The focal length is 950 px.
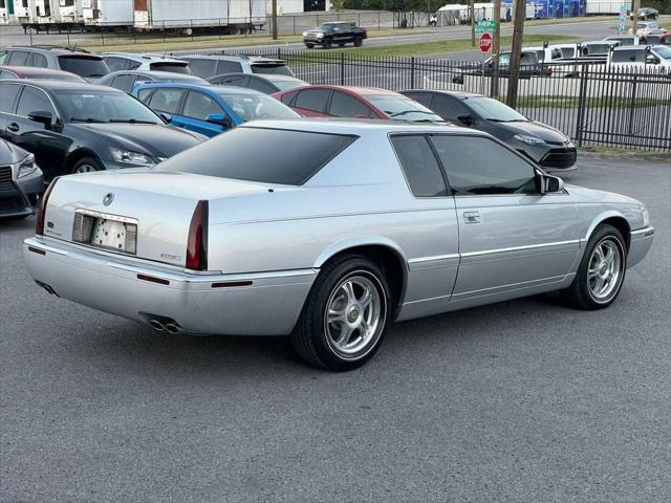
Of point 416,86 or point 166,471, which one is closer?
point 166,471

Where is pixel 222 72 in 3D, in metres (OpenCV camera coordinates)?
(-2.82, -4.48, 23.88)

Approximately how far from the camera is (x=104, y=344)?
6031 millimetres

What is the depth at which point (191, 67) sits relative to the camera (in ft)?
82.2

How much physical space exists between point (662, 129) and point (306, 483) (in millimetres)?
19091

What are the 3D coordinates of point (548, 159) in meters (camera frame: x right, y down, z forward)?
(3.63, -1.56, 16.20)

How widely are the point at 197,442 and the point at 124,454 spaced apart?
0.36m

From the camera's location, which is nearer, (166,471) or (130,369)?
(166,471)

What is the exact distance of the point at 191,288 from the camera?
494 centimetres

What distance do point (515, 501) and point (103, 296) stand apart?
2.53m

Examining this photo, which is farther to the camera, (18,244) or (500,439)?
(18,244)

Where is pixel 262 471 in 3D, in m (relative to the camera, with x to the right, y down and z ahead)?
(-0.32, 0.98, 4.25)

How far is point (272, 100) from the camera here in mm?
15016

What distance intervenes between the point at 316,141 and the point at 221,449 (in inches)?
89.3

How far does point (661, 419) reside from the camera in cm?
516

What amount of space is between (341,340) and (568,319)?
237 centimetres

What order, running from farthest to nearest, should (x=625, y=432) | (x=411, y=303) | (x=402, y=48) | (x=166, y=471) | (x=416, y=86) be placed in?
(x=402, y=48) > (x=416, y=86) > (x=411, y=303) > (x=625, y=432) > (x=166, y=471)

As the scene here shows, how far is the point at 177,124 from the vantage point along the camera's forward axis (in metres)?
14.8

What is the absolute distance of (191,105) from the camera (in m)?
14.7

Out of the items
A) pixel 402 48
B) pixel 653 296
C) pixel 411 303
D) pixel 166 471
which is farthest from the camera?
pixel 402 48

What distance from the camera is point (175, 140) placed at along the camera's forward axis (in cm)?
1152

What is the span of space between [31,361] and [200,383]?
107 centimetres

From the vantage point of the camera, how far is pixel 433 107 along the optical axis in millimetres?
17469
